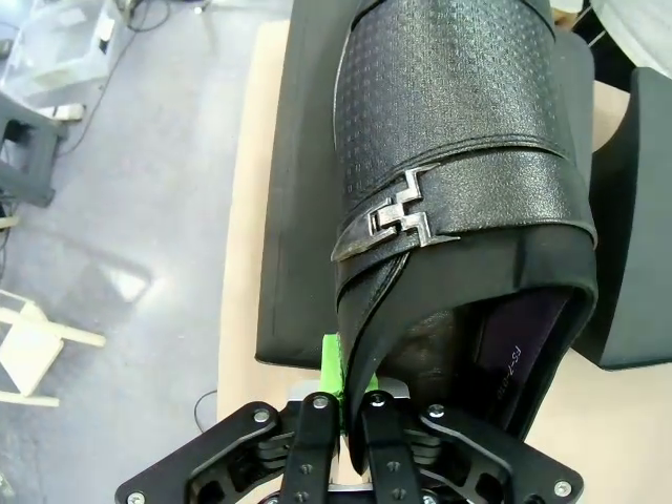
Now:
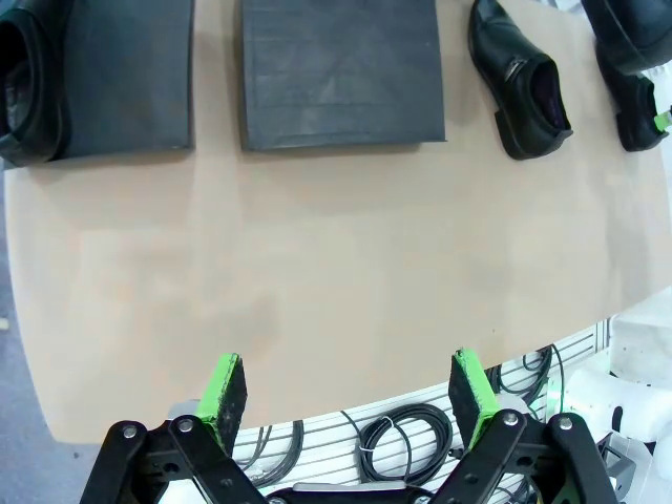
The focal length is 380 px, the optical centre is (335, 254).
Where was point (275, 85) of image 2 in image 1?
[640, 299]
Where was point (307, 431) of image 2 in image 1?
out of view
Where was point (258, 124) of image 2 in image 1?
[615, 342]
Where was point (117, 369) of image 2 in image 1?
out of view
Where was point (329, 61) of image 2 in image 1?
out of view
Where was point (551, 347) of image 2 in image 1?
out of view
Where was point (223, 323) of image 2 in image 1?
out of view
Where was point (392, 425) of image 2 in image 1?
out of view
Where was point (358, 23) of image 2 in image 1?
out of view
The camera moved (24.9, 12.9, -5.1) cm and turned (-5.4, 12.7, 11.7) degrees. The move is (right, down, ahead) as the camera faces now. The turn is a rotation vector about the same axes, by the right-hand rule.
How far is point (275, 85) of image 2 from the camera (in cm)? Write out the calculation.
Same point in image 1: (640, 299)
Lens distortion: too large to triangulate
Estimated depth ≈ 33.8 cm
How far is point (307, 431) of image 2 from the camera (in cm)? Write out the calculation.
Same point in image 1: out of view, so can't triangulate
Estimated depth ≈ 56.6 cm
